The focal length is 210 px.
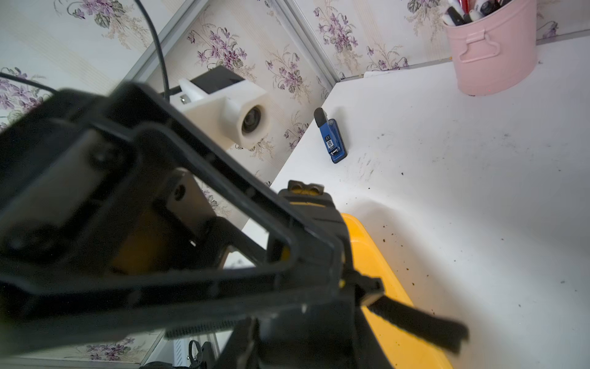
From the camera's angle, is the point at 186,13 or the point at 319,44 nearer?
the point at 186,13

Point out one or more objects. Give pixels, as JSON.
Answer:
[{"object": "strap", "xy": [414, 319]}]

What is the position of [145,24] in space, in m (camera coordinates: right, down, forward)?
(-0.325, -0.318, 0.443)

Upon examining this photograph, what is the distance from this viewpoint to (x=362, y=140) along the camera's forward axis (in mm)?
455

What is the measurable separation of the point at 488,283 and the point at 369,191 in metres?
0.192

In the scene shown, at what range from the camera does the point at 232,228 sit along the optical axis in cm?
13.5

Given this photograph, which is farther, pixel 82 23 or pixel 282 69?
pixel 282 69

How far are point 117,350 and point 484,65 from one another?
38.35 inches

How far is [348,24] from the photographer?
0.530 m

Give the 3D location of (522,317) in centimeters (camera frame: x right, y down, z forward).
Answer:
(21.1, 11.7, 19.2)

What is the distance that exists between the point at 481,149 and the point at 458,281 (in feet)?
0.567

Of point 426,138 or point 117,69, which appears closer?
point 426,138

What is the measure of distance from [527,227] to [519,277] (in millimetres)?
52

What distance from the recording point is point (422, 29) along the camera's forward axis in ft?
1.435

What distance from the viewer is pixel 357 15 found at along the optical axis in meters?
0.495

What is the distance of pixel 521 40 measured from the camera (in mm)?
268

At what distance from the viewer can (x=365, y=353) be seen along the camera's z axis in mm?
61

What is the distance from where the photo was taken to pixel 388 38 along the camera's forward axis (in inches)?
19.54
